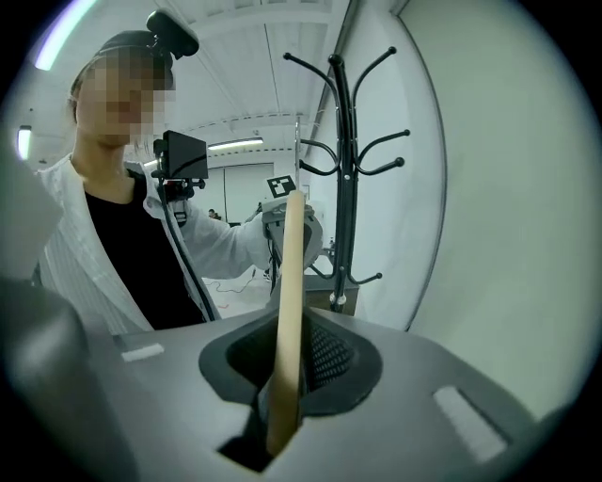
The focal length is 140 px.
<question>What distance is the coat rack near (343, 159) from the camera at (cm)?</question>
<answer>30.5 cm</answer>
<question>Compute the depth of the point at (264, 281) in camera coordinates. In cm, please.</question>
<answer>217.6 cm</answer>
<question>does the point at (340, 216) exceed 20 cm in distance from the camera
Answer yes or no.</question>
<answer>yes</answer>
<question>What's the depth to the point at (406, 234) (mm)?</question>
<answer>578 mm</answer>
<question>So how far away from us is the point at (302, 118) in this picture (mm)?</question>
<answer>2125 mm</answer>
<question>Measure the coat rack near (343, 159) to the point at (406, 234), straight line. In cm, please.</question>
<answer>51.1 cm</answer>
